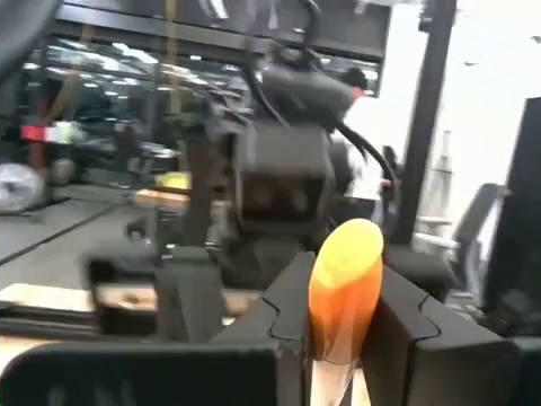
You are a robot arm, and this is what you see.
> From the viewpoint of this shot, is pixel 201,28 under 2 m away? Format: JSON
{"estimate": false}
> I want to know how far pixel 251,217 is from the camera. Measure in meters. Roughly is fine. Format: JSON
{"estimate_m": 0.2}
> Checking: how far is pixel 65,205 from my camera right now? Measure in meters. Roughly is fine. Format: JSON
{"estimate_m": 4.5}
> Between pixel 141,24 and pixel 481,95, how far is it? Measure in meters. Roughly is fine. Format: JSON
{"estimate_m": 4.0}
> From where this photo was taken, how far away is pixel 141,24? Measure in meters. Roughly is fine. Format: JSON
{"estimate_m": 4.4}
